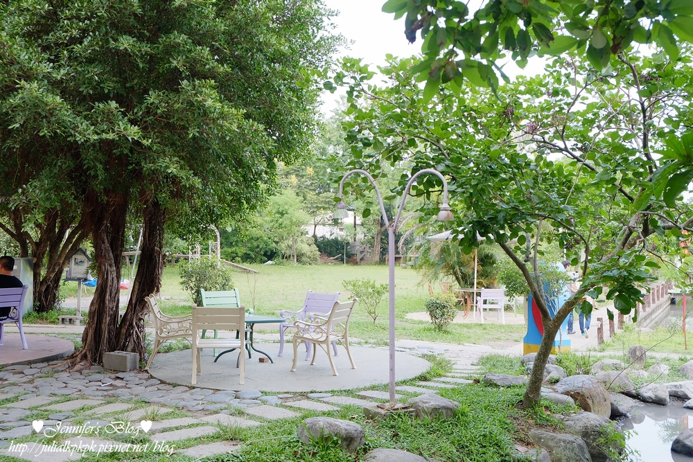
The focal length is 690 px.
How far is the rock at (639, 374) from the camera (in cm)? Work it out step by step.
Opposite edges: (628, 374), (648, 374)
Physical size ≈ 31.1 cm
Apparent size = 648 − 628 = 20 px
Depth = focal length × physical size ÷ apparent size = 690 × 31.1 ÷ 20 = 1073.0 cm
